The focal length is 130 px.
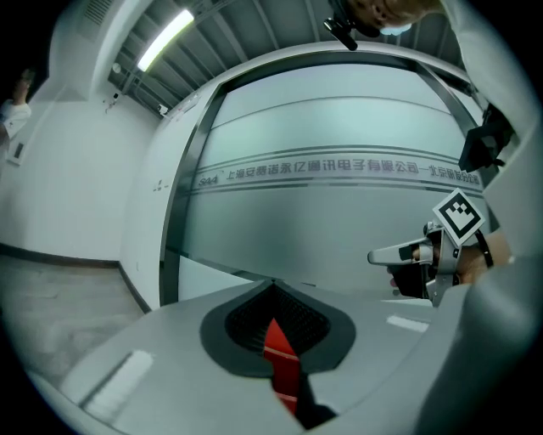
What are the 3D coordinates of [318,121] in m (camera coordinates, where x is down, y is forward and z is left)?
(-0.521, 0.581, -0.259)

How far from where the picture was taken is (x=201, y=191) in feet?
2.66

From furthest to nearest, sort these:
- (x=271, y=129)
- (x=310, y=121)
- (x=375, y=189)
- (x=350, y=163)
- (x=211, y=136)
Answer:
1. (x=211, y=136)
2. (x=271, y=129)
3. (x=310, y=121)
4. (x=350, y=163)
5. (x=375, y=189)

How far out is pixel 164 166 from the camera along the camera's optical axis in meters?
1.06

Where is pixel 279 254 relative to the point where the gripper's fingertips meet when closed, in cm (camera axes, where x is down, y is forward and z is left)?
(10.9, 41.8, -2.8)

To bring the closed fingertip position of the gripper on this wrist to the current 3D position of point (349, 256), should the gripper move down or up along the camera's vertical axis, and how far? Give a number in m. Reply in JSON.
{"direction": "down", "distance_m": 0.096}

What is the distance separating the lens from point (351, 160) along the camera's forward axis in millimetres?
484

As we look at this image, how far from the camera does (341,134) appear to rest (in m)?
0.52

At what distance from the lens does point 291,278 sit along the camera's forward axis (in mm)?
488

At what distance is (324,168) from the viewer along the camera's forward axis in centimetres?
52.4

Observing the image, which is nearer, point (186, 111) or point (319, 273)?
point (319, 273)

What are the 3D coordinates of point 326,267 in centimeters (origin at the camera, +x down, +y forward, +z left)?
(19.5, 44.7, -21.0)

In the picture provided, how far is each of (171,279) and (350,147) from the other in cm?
133.0

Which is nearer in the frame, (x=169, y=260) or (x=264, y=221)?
(x=264, y=221)

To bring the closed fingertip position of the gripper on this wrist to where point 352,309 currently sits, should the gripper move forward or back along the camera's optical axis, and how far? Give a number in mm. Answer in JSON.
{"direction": "back", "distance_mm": 57}

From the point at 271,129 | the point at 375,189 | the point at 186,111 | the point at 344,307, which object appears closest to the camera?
the point at 344,307

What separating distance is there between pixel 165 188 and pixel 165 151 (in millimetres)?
630

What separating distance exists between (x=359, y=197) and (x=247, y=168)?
0.57 meters

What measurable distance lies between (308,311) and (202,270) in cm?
79.8

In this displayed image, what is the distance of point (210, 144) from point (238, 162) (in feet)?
1.42

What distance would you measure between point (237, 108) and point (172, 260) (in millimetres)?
1316

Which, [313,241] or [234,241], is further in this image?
[234,241]

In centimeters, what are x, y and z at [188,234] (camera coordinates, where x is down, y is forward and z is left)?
(12.8, 78.2, 56.3)

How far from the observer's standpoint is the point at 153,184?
3.619ft

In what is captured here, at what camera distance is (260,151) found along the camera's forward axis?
2.235 ft

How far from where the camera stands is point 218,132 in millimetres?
902

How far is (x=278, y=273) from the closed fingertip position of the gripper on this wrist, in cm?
44.3
